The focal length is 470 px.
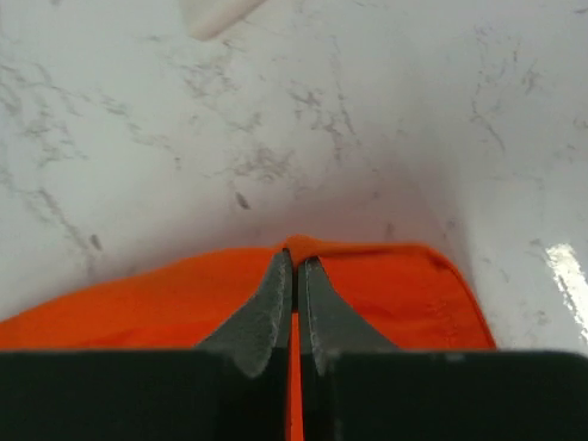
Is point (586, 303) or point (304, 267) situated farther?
point (586, 303)

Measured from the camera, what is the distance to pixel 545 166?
0.213m

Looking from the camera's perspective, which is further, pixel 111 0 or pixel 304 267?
pixel 111 0

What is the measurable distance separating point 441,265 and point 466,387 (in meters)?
0.209

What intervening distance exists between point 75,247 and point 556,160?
32.0 cm

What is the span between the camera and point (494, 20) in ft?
0.718

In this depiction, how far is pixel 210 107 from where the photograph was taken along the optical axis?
0.960 feet

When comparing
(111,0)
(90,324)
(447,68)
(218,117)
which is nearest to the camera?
(447,68)

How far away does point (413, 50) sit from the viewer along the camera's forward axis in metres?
0.237

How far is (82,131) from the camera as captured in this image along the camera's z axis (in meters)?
0.343

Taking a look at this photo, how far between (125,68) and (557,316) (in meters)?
0.303

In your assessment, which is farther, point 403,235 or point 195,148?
point 195,148

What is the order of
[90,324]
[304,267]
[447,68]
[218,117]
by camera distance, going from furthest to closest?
[218,117] → [90,324] → [447,68] → [304,267]

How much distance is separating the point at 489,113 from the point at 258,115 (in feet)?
0.426

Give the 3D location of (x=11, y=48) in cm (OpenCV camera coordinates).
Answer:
(-23.1, -14.1, 37.6)

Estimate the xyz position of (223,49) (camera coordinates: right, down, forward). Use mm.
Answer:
(-44, -107, 287)

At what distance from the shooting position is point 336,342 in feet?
0.269

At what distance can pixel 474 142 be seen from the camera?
8.89 inches

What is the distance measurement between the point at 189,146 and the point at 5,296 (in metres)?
0.222

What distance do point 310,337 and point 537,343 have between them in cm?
17.7

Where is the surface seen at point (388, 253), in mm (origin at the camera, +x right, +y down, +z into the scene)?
(47, 16, 234)

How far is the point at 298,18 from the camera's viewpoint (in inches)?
10.38

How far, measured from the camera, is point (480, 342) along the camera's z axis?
0.224m
